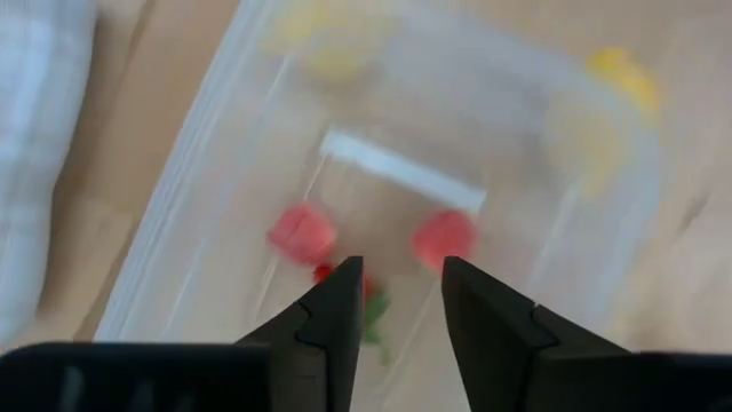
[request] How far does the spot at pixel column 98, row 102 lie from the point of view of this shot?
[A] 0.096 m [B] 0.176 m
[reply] [B] 0.176 m
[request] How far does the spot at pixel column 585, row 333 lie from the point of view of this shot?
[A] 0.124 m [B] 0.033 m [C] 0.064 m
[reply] [C] 0.064 m
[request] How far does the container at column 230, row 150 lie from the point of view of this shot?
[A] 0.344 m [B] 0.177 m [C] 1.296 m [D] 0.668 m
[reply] [B] 0.177 m
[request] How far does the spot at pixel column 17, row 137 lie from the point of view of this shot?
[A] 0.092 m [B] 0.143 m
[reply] [B] 0.143 m
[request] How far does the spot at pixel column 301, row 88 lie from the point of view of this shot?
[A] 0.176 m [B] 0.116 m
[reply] [A] 0.176 m
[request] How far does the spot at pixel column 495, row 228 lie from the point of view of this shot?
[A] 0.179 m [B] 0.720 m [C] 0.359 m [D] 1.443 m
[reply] [A] 0.179 m
